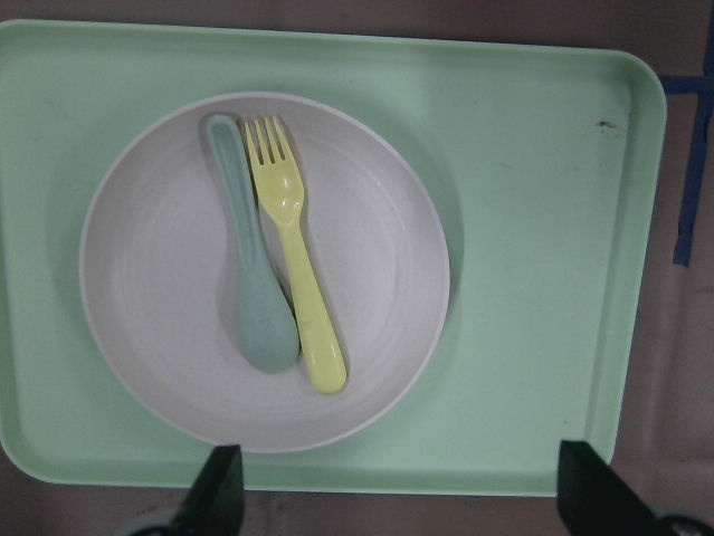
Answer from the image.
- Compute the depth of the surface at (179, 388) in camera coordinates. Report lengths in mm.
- 307 mm
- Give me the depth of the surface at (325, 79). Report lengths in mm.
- 282 mm
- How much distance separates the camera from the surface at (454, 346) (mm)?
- 316 mm
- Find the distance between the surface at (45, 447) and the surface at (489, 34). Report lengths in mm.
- 360 mm
